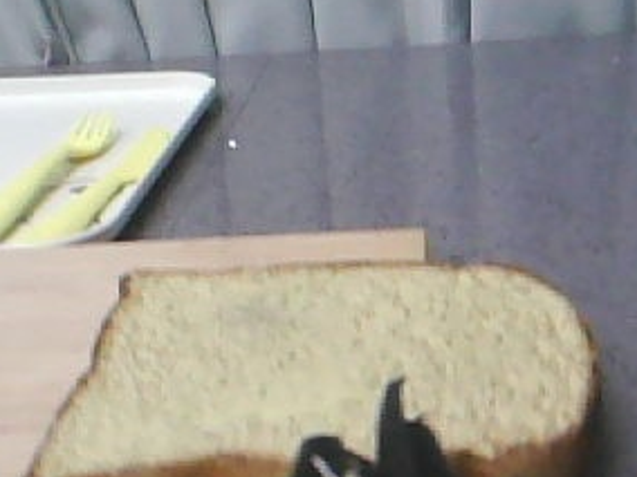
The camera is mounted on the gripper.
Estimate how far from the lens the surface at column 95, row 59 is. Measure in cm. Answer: 79.0
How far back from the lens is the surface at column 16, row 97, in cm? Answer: 69.1
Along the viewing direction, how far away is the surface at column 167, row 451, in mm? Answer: 270
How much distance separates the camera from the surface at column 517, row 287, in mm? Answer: 332
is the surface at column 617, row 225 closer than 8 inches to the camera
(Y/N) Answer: N
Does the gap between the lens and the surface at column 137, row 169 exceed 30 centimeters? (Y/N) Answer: Y
